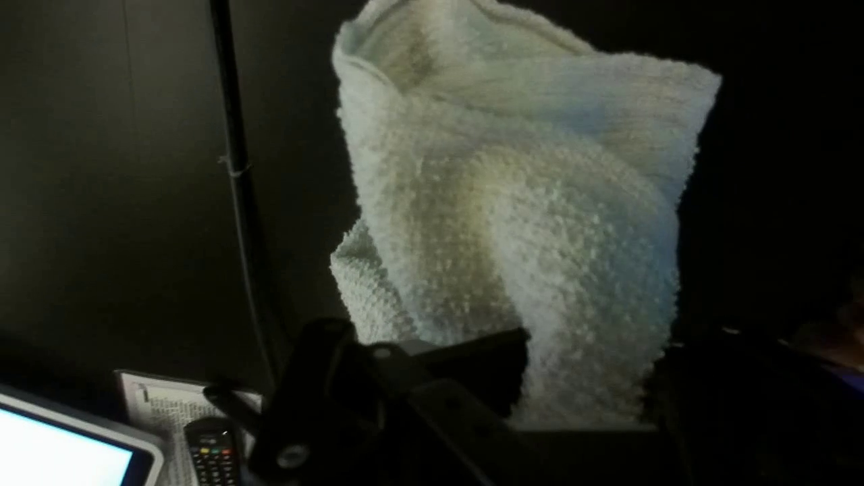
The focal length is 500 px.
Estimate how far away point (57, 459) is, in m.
0.48
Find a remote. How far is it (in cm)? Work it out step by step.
Location: (214, 444)
Edge pixels: (191, 459), (239, 447)
Size in the image = √((239 − 191)² + (459 − 447)²) = 49 px
Actual size ≈ 4.9 cm
Distance = focal length × actual size / size in the image = 500 × 4.9 / 49 = 50.0 cm
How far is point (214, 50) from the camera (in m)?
0.31
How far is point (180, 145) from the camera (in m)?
0.34
